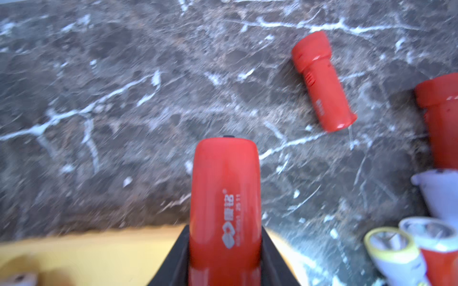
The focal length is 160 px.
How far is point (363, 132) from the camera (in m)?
0.233
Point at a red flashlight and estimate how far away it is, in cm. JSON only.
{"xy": [312, 52], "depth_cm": 20.7}
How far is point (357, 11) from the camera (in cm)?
26.1
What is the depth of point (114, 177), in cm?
21.6
